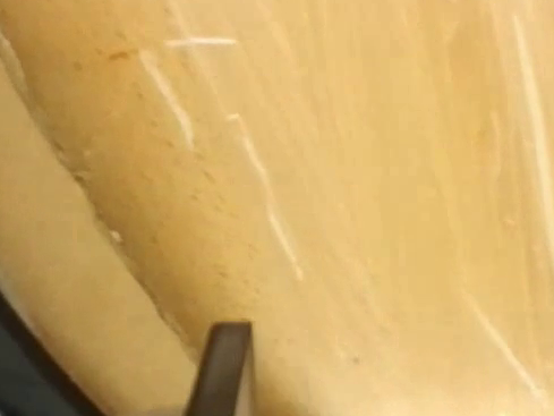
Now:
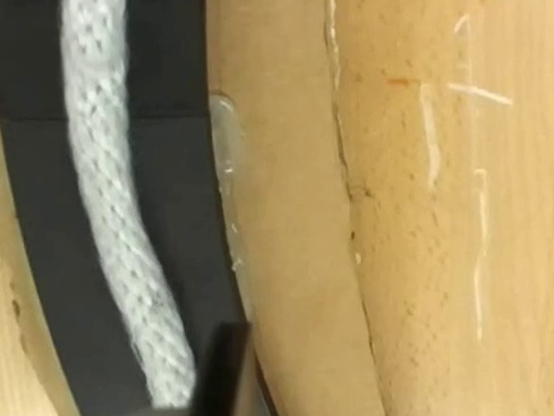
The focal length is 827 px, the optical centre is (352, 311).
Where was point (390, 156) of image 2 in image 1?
[140, 132]
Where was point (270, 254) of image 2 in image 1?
[23, 259]
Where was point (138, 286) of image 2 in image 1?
out of view
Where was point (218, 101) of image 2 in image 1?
out of view
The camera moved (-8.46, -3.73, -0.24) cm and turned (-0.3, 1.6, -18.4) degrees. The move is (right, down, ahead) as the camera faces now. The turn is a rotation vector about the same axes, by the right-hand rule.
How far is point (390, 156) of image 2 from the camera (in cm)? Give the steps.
Same point in image 1: (140, 132)
Lens distortion: small
Without the rotation = (140, 132) rotated by (0.3, -1.6, 18.4) degrees = (184, 64)
Parallax in x = 184 - 390 = -206 px
Pixels from centre = 184 - 352 = -168 px
Depth = (focal length × move right - pixels from centre × move ahead) / parallax = (827 × (-8.46) - (-168) × (-0.24)) / (-206) = (-6996.42 - 40.32) / (-206) = -7036.74 / (-206) = 34.2 cm
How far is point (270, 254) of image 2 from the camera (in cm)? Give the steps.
Same point in image 1: (23, 259)
Lens distortion: small
Without the rotation = (23, 259) rotated by (0.3, -1.6, 18.4) degrees = (31, 148)
Parallax in x = 31 - 270 = -239 px
Pixels from centre = 31 - 352 = -321 px
Depth = (focal length × move right - pixels from centre × move ahead) / parallax = (827 × (-8.46) - (-321) × (-0.24)) / (-239) = (-6996.42 - 77.04) / (-239) = -7073.46 / (-239) = 29.6 cm
